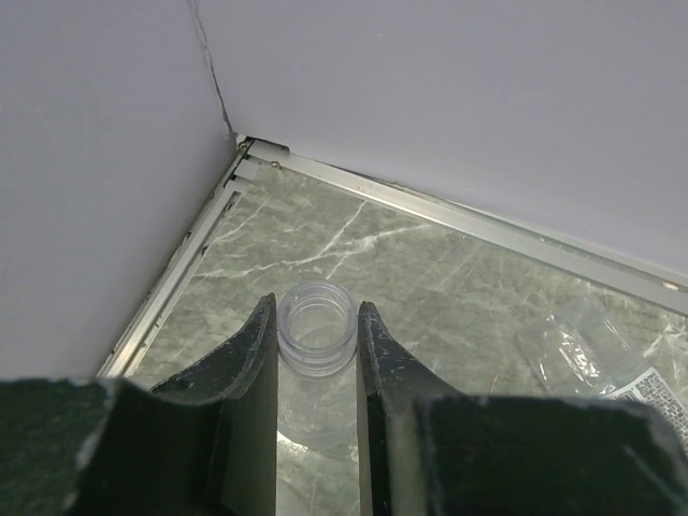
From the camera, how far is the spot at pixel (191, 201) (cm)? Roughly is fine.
Estimated at 43 centimetres.
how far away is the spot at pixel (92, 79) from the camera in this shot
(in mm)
Roughly 263 millimetres from the viewpoint.
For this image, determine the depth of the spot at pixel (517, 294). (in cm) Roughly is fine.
Approximately 38 centimetres.
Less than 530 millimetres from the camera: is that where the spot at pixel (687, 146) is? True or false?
True
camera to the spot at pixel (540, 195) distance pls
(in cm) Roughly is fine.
Roughly 37 centimetres from the viewpoint.
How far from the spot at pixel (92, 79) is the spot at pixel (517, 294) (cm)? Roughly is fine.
About 37 centimetres, straight-line.
